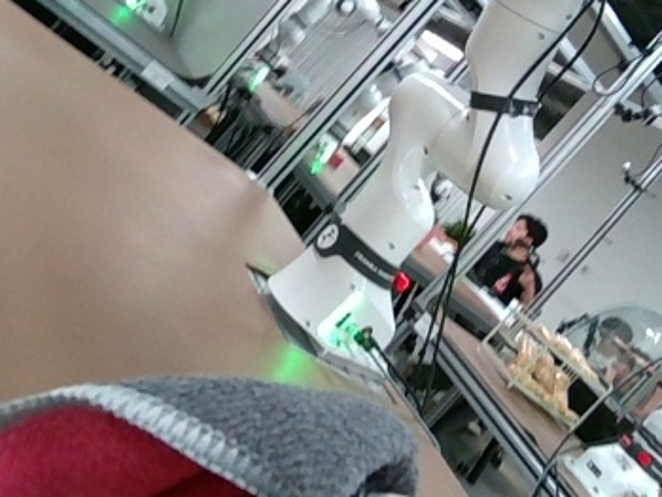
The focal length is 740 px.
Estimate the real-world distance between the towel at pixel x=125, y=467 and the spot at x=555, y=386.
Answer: 204.0 cm
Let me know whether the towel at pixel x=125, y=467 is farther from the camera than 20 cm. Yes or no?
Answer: no
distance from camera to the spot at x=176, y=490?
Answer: 15.5 cm
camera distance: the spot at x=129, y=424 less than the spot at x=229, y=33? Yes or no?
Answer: yes
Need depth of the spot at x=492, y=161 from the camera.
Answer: 88.3 cm
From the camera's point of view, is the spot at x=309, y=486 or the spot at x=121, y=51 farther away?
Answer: the spot at x=121, y=51
